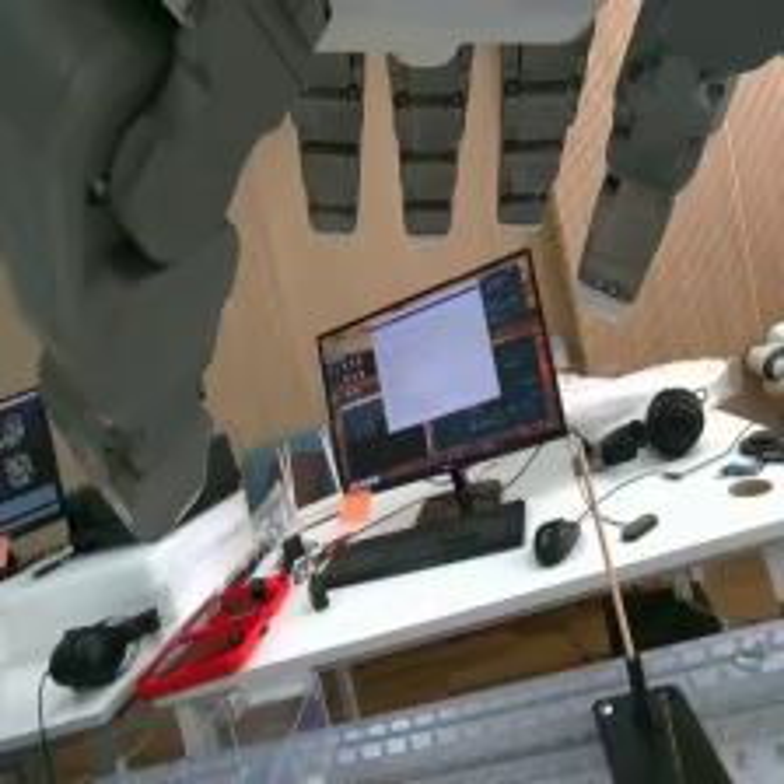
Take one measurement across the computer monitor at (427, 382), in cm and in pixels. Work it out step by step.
Actual size ≈ 51.8 cm
Edges: (331, 404), (546, 356)
Size in pixels = √((546 − 331)² + (404 − 356)²) = 220 px
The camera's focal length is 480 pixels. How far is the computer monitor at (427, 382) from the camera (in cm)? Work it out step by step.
Depth = focal length × actual size ÷ size in pixels = 480 × 51.8 ÷ 220 = 113.0 cm
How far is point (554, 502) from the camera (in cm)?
97.9
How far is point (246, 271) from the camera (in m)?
2.940
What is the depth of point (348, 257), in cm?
283.7
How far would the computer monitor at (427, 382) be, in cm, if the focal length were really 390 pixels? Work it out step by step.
Depth = focal length × actual size ÷ size in pixels = 390 × 51.8 ÷ 220 = 91.8 cm
